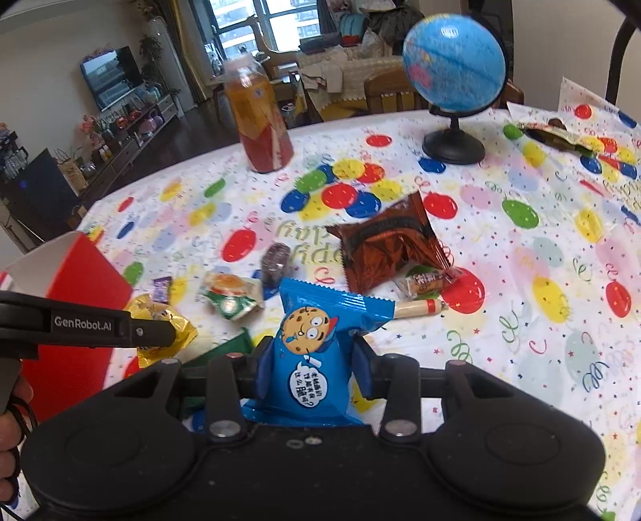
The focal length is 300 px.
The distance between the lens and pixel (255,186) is 41.3 centimetres.
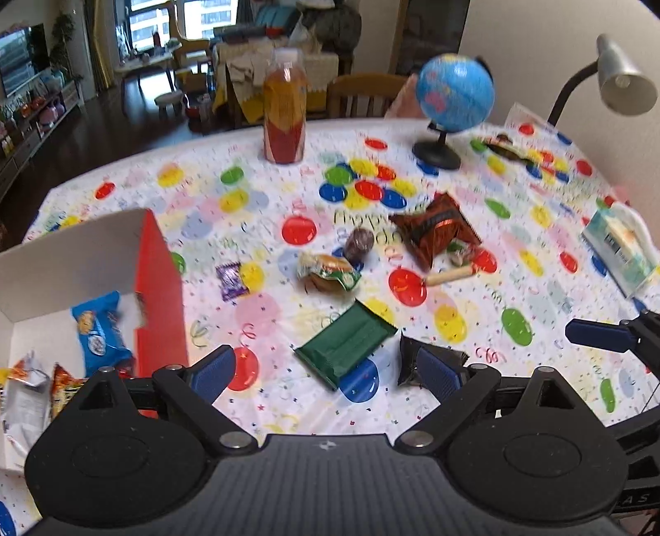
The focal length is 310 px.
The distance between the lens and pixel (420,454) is 5.4 centimetres.
